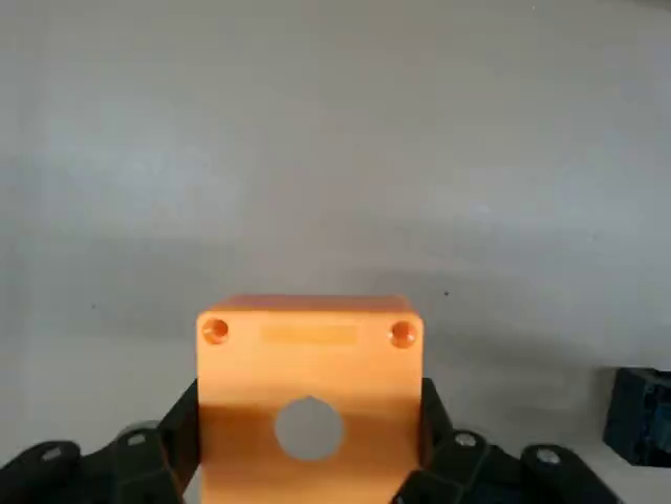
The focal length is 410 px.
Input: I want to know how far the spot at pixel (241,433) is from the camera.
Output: 0.126m
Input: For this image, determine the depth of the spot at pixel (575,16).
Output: 0.337m
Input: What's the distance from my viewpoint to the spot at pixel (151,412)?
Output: 0.353m
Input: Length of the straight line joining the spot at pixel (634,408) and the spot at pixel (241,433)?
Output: 0.375m
